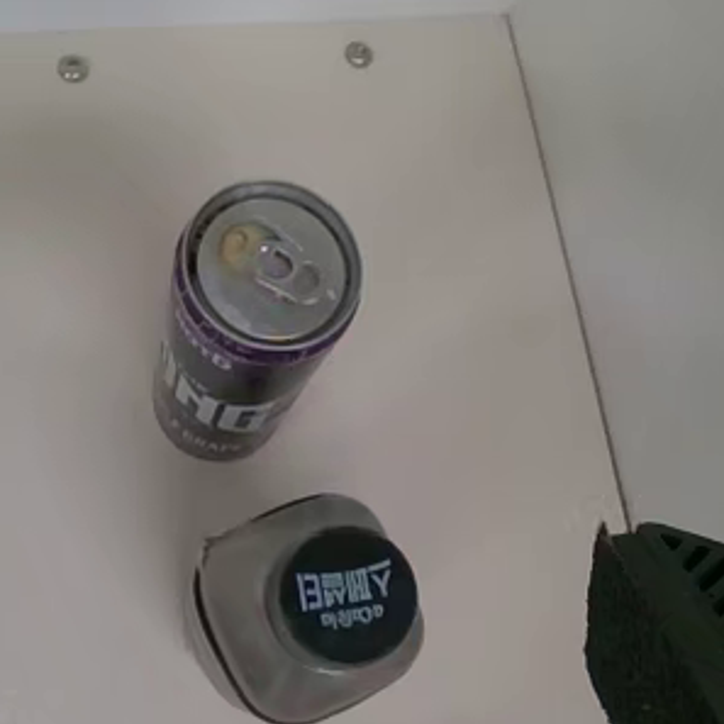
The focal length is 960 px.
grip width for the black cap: 3.8 centimetres
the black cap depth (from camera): 25.9 centimetres
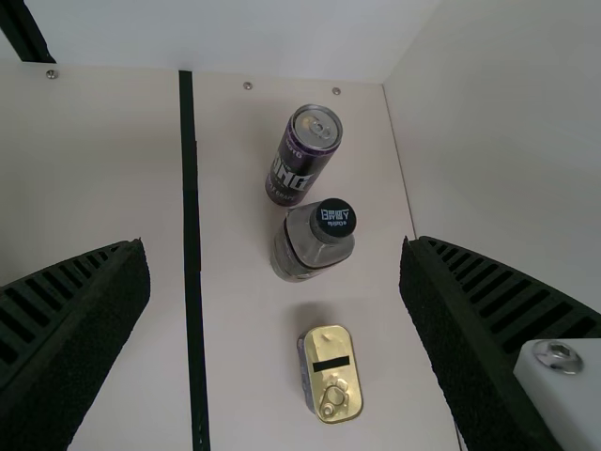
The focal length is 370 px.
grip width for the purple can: 5.2 centimetres
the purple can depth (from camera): 36.8 centimetres
